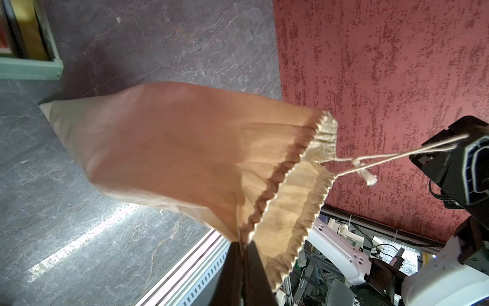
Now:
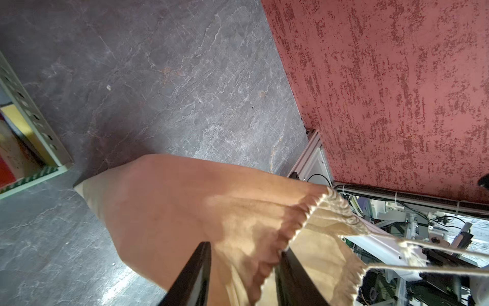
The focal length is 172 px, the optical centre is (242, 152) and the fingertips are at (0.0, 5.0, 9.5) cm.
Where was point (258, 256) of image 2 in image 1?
[277, 161]
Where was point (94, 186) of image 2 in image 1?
[68, 108]
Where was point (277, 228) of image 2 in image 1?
[291, 142]
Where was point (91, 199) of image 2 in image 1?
[59, 121]
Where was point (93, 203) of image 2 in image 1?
[62, 126]
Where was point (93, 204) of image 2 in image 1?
[62, 127]
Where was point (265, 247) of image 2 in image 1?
[285, 154]
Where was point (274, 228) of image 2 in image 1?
[288, 143]
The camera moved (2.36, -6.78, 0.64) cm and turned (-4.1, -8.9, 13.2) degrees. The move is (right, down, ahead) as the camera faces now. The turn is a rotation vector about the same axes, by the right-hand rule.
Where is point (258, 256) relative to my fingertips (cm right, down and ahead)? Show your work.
Match in image 1: (277, 161)
Lens distortion: small
Without the rotation = (277, 161) rotated by (4.1, 8.9, -13.2) degrees = (306, 137)
Disparity in y = 137 − 256 = -119 px
Pixels from centre = 137 − 152 = -15 px
Depth = (focal length × move down − pixels from centre × move ahead) ÷ disparity = (172 × (-6.78) − (-15) × 0.64) ÷ (-119) = (-1166.16 − (-9.6)) ÷ (-119) = -1156.56 ÷ (-119) = 9.7 cm
Right of the camera ≈ 0.9 cm
Down from the camera ≈ 5.5 cm
Offset = (right, down, depth) − fingertips = (0.9, 5.5, 9.7) − (0.0, 5.0, 9.5) = (0.9, 0.5, 0.2) cm
Between the fingers? yes
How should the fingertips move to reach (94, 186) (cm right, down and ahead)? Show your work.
Match in image 1: (68, 108)
Lens distortion: small
Without the rotation = (68, 108) rotated by (4.1, 8.9, -13.2) degrees = (108, 135)
Disparity in y = 135 − 186 = -51 px
Pixels from centre = 135 − 152 = -17 px
Depth = (focal length × move down − pixels from centre × move ahead) ÷ disparity = (172 × (-6.78) − (-17) × 0.64) ÷ (-51) = (-1166.16 − (-10.88)) ÷ (-51) = -1155.28 ÷ (-51) = 22.7 cm
Right of the camera ≈ -19.6 cm
Down from the camera ≈ 4.3 cm
Offset = (right, down, depth) − fingertips = (-19.6, 4.3, 22.7) − (0.0, 5.0, 9.5) = (-19.6, -0.7, 13.2) cm
Between the fingers? no
